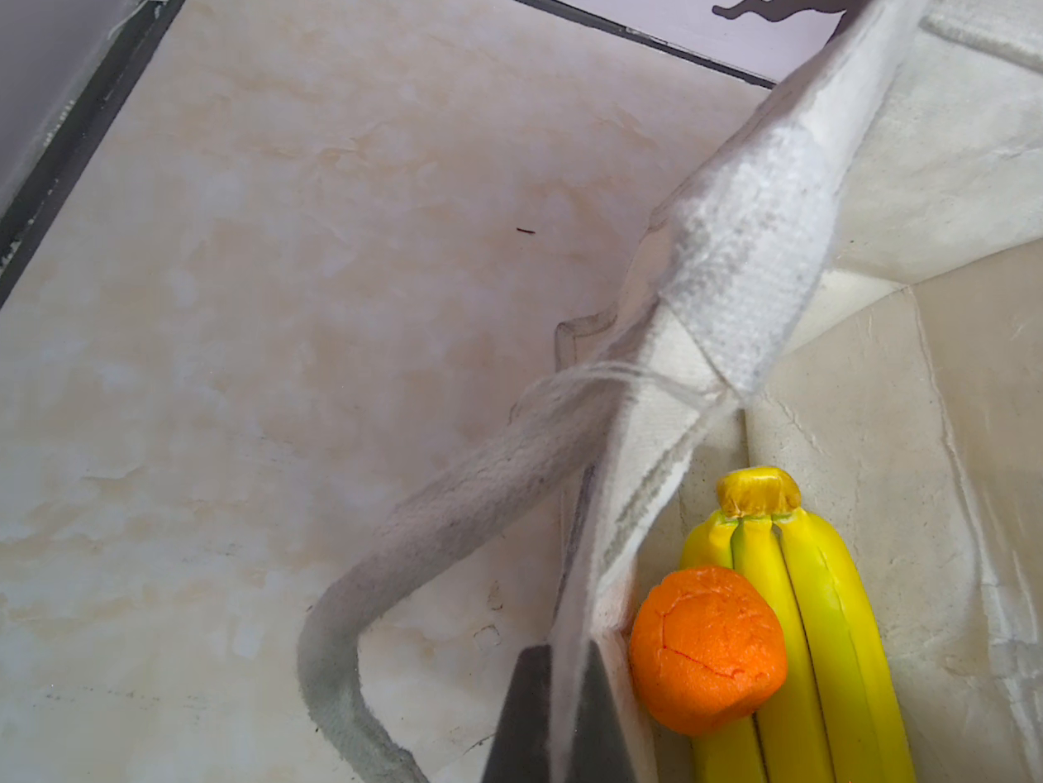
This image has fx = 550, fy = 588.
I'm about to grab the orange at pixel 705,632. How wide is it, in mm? 72 millimeters
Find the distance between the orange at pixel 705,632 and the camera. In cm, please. 25.3 centimeters
